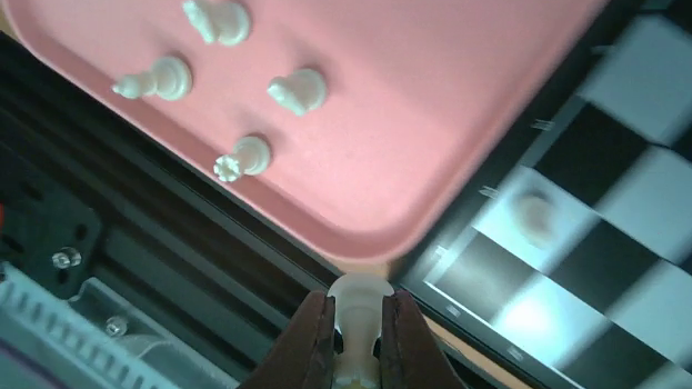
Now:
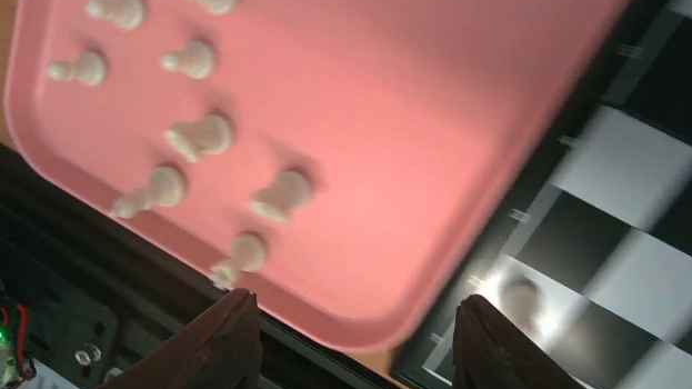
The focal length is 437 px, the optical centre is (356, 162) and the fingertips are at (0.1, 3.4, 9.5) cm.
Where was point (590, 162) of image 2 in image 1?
[620, 73]
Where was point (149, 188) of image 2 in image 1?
[154, 73]
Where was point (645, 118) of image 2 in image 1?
[686, 25]
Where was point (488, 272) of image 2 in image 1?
[502, 182]
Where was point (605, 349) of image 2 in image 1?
[609, 265]
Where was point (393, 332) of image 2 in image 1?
[394, 246]
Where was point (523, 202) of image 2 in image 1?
[548, 111]
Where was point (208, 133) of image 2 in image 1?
[225, 18]
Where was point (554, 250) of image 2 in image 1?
[572, 163]
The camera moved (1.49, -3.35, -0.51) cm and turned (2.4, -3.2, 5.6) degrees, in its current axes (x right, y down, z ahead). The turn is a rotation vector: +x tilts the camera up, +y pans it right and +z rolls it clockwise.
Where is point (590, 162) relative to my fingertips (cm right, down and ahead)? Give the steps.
Same point in image 1: (620, 73)
Lens distortion: small
Corrected for the turn = (620, 73) rotated by (-2.4, 3.2, -5.6) degrees = (642, 62)
Disparity in y = 62 - 162 = -100 px
Pixels from centre = 62 - 162 = -100 px
Depth = (focal length * move down - pixels from centre * move ahead) / disparity = (437 * (-3.35) - (-100) * (-0.51)) / (-100) = (-1463.95 - 51) / (-100) = -1514.95 / (-100) = 15.1 cm
Right of the camera = (x - centre x) * depth / focal length = (590 - 356) * 15.1 / 437 = 8.1 cm
Down from the camera = (y - centre y) * depth / focal length = (162 - 162) * 15.1 / 437 = 0.0 cm
Offset = (right, down, depth) - fingertips = (8.1, 0.0, 15.1) - (0.1, 3.4, 9.5) = (8.0, -3.4, 5.6) cm
Would the fingertips close on that exact spot? no
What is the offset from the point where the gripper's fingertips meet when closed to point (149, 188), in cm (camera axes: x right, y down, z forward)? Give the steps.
Same point in image 1: (154, 73)
Lens distortion: small
Corrected for the turn = (154, 73) rotated by (-2.4, 3.2, -5.6) degrees = (178, 112)
Disparity in y = 112 - 188 = -76 px
Pixels from centre = 112 - 162 = -50 px
Depth = (focal length * move down - pixels from centre * move ahead) / disparity = (437 * (-3.35) - (-50) * (-0.51)) / (-76) = (-1463.95 - 25.5) / (-76) = -1489.45 / (-76) = 19.6 cm
Right of the camera = (x - centre x) * depth / focal length = (149 - 356) * 19.6 / 437 = -9.3 cm
Down from the camera = (y - centre y) * depth / focal length = (188 - 162) * 19.6 / 437 = 1.2 cm
Offset = (right, down, depth) - fingertips = (-9.3, 1.2, 19.6) - (0.1, 3.4, 9.5) = (-9.4, -2.2, 10.1) cm
Would the fingertips close on that exact spot? no
